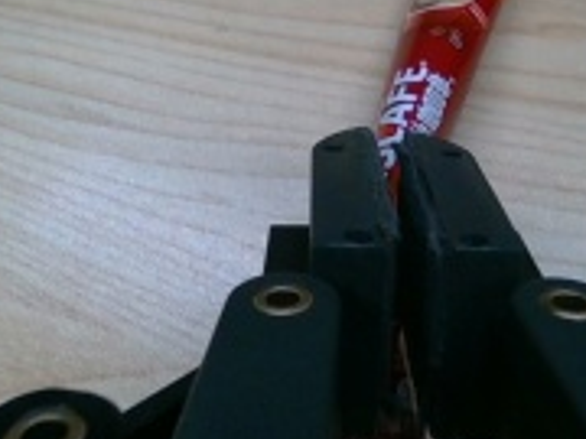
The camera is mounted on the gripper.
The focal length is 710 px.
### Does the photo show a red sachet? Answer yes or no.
yes

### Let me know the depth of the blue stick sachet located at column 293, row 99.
no blue stick sachet in this image

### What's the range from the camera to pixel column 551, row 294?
~2.8 in

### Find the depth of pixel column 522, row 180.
~5.4 in

